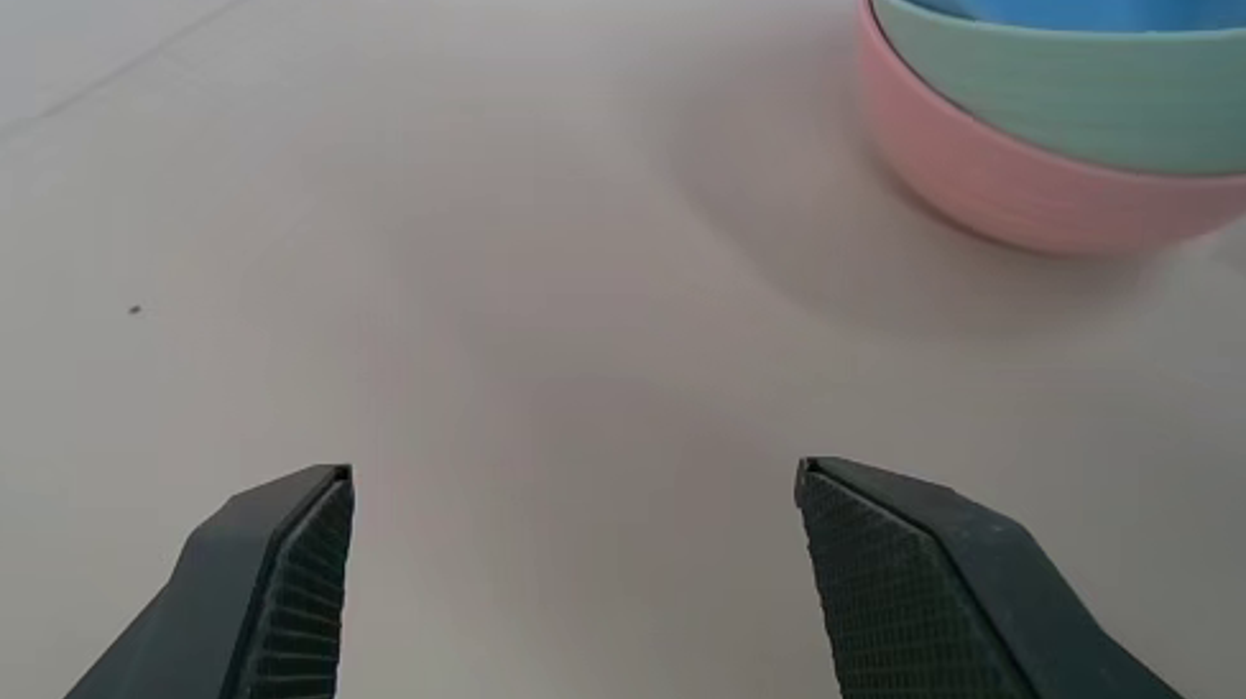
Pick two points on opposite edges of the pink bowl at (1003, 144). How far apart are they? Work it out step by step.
Actual size ≈ 9.4 cm
Endpoints: (861, 88), (1214, 228)
Size in the image = √((1214 − 861)² + (228 − 88)²) = 380 px
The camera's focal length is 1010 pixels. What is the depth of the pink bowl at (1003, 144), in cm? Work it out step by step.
Distance = focal length × actual size / size in the image = 1010 × 9.4 / 380 = 25.0 cm
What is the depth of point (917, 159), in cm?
27.1
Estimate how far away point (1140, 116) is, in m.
0.218
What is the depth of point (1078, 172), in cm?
23.7
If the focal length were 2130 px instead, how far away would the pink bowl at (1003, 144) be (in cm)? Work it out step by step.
Distance = focal length × actual size / size in the image = 2130 × 9.4 / 380 = 52.7 cm
